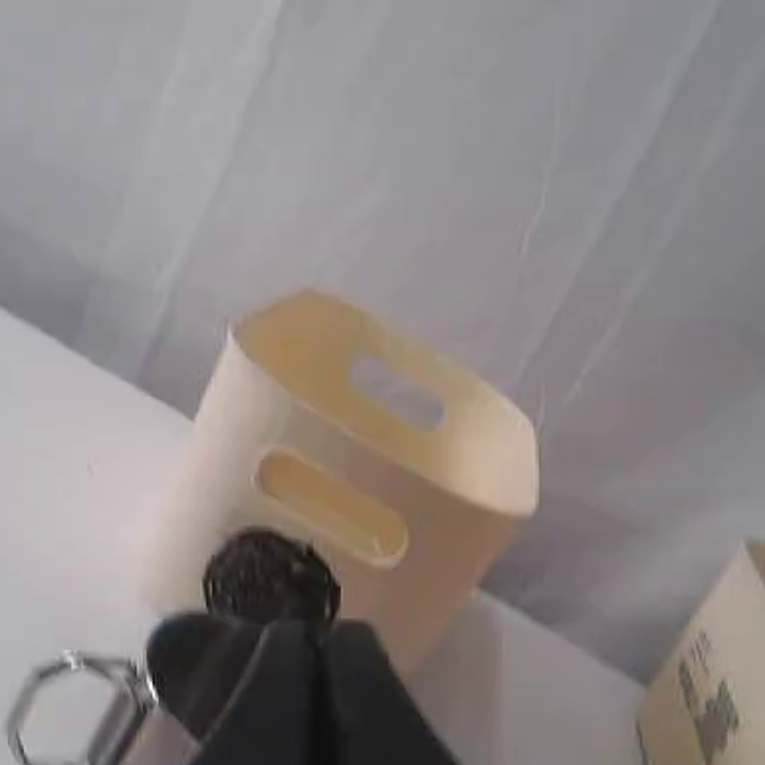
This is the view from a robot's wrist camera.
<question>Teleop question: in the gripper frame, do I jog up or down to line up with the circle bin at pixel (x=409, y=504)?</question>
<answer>Down</answer>
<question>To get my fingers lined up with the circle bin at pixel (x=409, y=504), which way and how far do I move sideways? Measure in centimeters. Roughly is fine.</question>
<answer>Right by 5 centimeters</answer>
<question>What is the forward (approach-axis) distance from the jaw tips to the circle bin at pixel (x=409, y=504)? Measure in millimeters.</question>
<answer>314 millimeters</answer>
